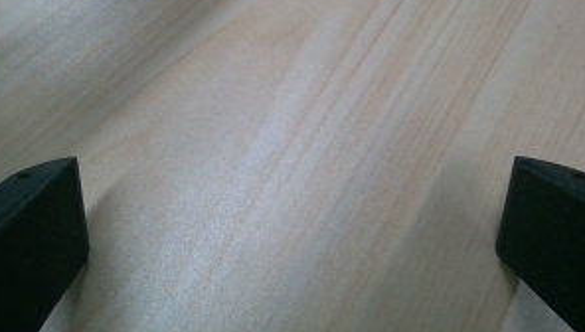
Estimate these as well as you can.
Question: How far does the camera sit from the point at (378,113)? Round it.
Answer: approximately 15 centimeters

Question: How far does the camera sit from the point at (542,145)? Round it.
Answer: approximately 15 centimeters

Question: How far does the camera sit from the point at (323,208)? Round it.
Answer: approximately 13 centimeters

Question: How far does the camera sit from the point at (491,56)? Round it.
Answer: approximately 16 centimeters

Question: How far does the camera sit from the point at (50,68)? Round it.
Answer: approximately 14 centimeters

Question: How far does the camera sit from the point at (103,277)? Round it.
Answer: approximately 12 centimeters

Question: Find the distance between the point at (186,85) and the camera. Round it.
Answer: approximately 15 centimeters

